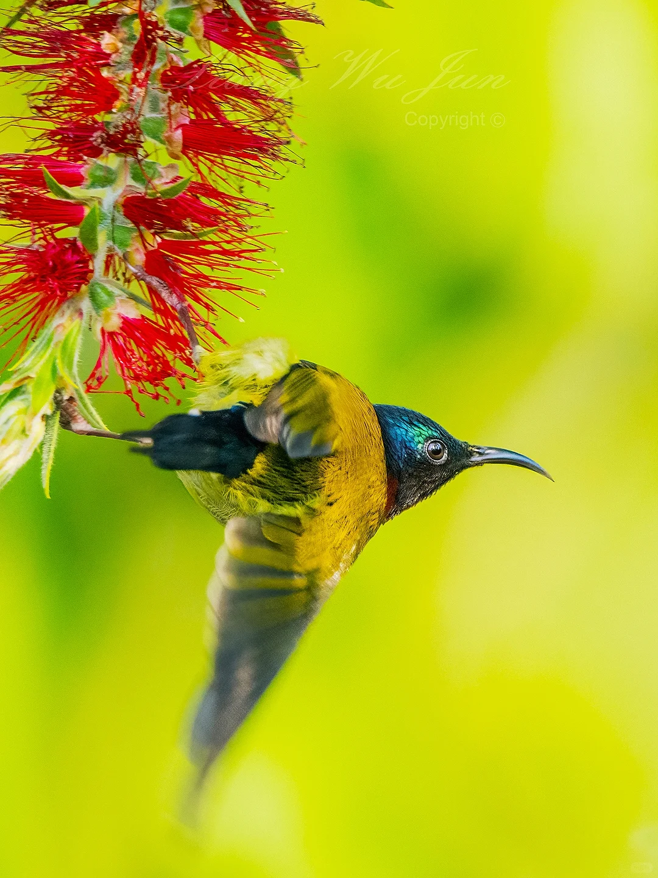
From the camera, how far is pixel (178, 605)? I need it in cm. Format: JSON
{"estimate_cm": 35.5}
Please determine how far apart the sunbird @ (290, 500) and pixel (178, 605) are. I need it in cm. Format: JSON
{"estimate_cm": 12.5}
Estimate the camera's range to the sunbird. I need it in cm. Format: JSON
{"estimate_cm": 24.0}
I want to know how far pixel (45, 689) is from the camera. I need it in cm. Format: JSON
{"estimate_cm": 35.3}
Can you tell if pixel (89, 588) is closer to the camera than pixel (219, 665)? Format: JSON
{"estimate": false}
